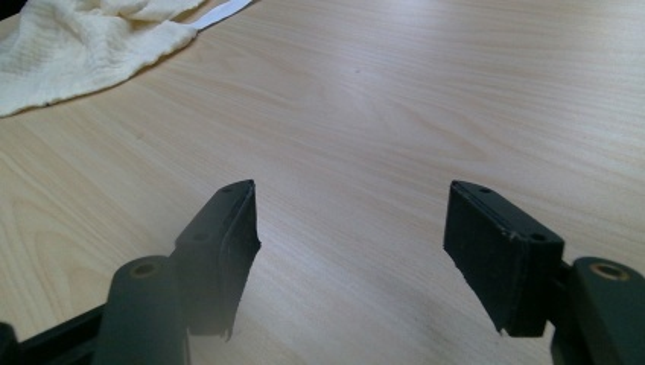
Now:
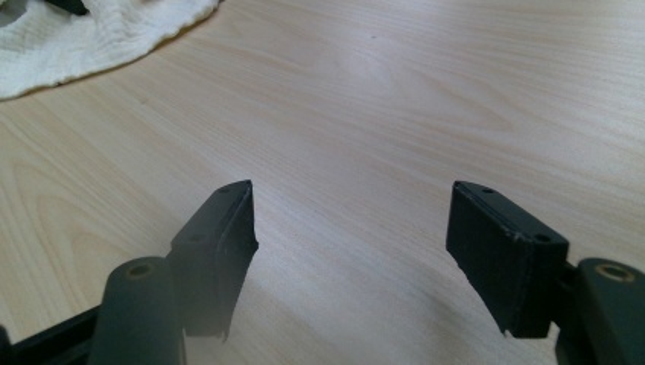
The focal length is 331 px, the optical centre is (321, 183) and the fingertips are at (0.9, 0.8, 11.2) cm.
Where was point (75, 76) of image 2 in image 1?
[61, 98]
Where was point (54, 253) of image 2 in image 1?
[51, 289]
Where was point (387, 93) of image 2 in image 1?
[370, 126]
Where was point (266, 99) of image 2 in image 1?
[253, 131]
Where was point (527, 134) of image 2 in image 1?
[500, 163]
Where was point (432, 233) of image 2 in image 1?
[413, 262]
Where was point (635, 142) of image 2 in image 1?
[597, 169]
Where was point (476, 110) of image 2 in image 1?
[453, 141]
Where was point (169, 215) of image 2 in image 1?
[163, 248]
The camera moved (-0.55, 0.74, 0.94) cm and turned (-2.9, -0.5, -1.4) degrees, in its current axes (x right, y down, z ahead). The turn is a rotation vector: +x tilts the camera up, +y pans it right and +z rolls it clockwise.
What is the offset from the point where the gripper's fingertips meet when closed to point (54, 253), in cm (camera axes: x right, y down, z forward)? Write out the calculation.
Same point in image 1: (51, 289)
Lens distortion: small
Without the rotation = (51, 289) rotated by (2.9, 0.5, 1.4) degrees = (57, 264)
Parallax in y = 264 - 253 = 11 px
Pixels from centre = 264 - 183 = 81 px
Depth = (focal length * move down - pixels from centre * move ahead) / parallax = (331 * 0.74 - 81 * 0.94) / 11 = (244.94 - 76.14) / 11 = 168.8 / 11 = 15.3 cm
Right of the camera ≈ -12.5 cm
Down from the camera ≈ 3.3 cm
Offset = (right, down, depth) - fingertips = (-12.5, 3.3, 15.3) - (0.9, 0.8, 11.2) = (-13.4, 2.5, 4.1) cm
If I closed now, would that point be between the fingertips? no
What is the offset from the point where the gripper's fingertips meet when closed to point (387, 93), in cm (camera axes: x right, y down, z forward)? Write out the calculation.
Same point in image 1: (370, 126)
Lens distortion: small
Without the rotation = (370, 126) rotated by (2.9, 0.5, 1.4) degrees = (375, 110)
Parallax in y = 110 - 93 = 17 px
Pixels from centre = 110 - 183 = -73 px
Depth = (focal length * move down - pixels from centre * move ahead) / parallax = (331 * 0.74 - (-73) * 0.94) / 17 = (244.94 - (-68.62)) / 17 = 313.56 / 17 = 18.4 cm
Right of the camera = (x - centre x) * depth / focal length = (387 - 321) * 18.4 / 331 = 3.7 cm
Down from the camera = (y - centre y) * depth / focal length = (93 - 183) * 18.4 / 331 = -5.0 cm
Offset = (right, down, depth) - fingertips = (3.7, -5.0, 18.4) - (0.9, 0.8, 11.2) = (2.8, -5.8, 7.2) cm
If I closed now, would that point be between the fingertips? no
